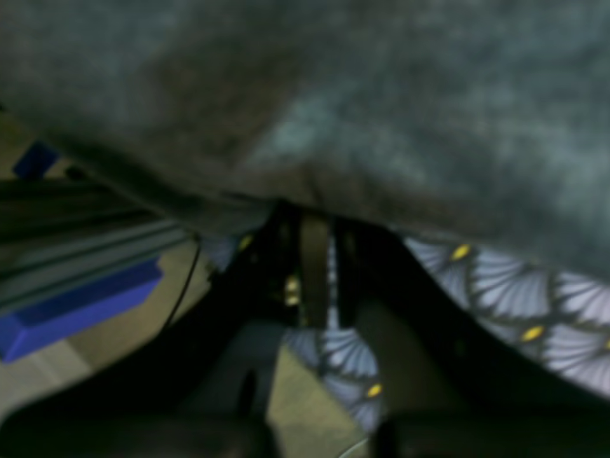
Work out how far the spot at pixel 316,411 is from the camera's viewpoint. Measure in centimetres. ~97.4 centimetres.
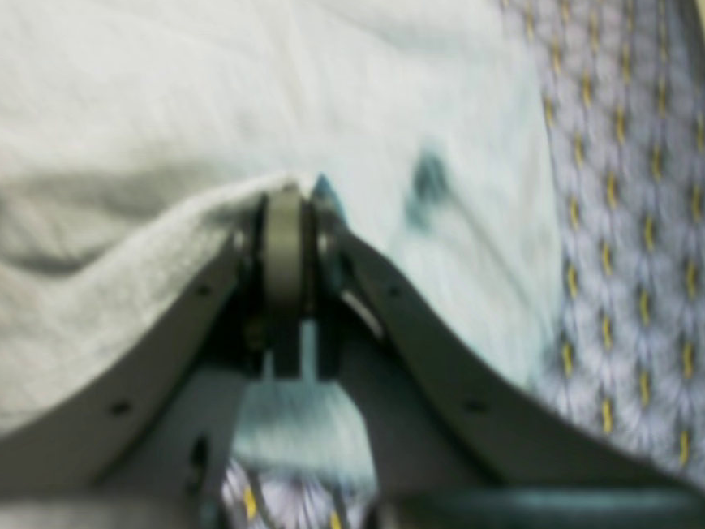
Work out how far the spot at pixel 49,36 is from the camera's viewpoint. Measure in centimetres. ~21.3 centimetres.
